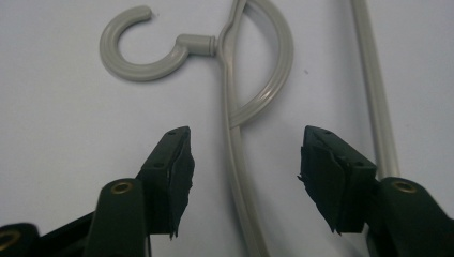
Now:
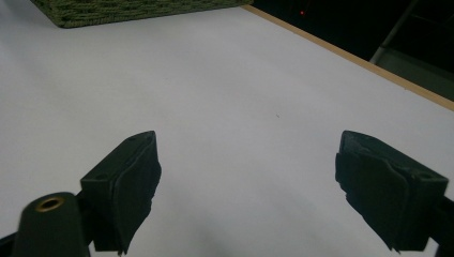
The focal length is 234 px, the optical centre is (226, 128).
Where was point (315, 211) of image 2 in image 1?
hidden
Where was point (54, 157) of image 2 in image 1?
[25, 147]
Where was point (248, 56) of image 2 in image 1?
out of view
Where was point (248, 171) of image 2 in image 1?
[252, 163]
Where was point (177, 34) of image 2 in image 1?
out of view
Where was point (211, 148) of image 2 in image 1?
[208, 129]
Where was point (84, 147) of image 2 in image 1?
[57, 132]
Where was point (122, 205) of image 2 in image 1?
on the gripper
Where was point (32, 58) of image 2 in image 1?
out of view
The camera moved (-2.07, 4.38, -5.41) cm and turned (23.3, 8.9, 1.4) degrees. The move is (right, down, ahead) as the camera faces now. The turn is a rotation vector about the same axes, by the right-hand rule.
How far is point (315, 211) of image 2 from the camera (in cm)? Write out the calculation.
Same point in image 1: hidden, so can't triangulate
Depth ≈ 16.4 cm
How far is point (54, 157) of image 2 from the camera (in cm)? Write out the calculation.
Same point in image 1: (25, 147)
Lens distortion: small
With the camera's turn undone = (25, 147) rotated by (-23.3, -8.9, -1.4) degrees = (-86, 274)
Shift in x = -86 − 54 = -140 px
Pixels from centre = -86 − 226 = -312 px
Depth = (focal length × move right − pixels from centre × move ahead) / shift = (234 × (-2.07) − (-312) × (-5.41)) / (-140) = (-484.38 − 1687.92) / (-140) = -2172.3 / (-140) = 15.5 cm
